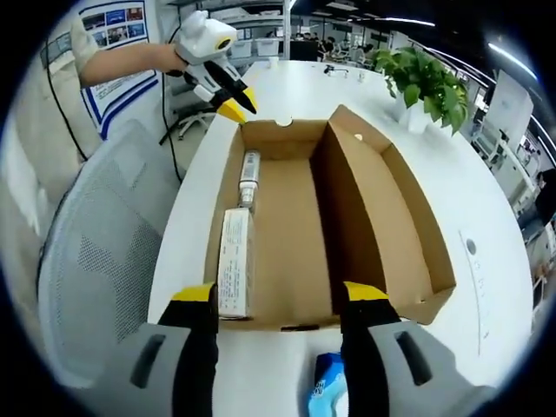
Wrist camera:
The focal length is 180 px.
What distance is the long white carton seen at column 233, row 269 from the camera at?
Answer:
Roughly 0.162 metres.
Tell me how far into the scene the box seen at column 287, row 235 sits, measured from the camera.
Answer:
0.252 metres or so.
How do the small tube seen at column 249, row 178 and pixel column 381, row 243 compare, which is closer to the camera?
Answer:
Pixel column 381, row 243, it seems.
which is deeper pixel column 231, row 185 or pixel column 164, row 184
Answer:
Pixel column 164, row 184 is deeper.
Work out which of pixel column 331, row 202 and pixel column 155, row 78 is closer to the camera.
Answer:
pixel column 331, row 202
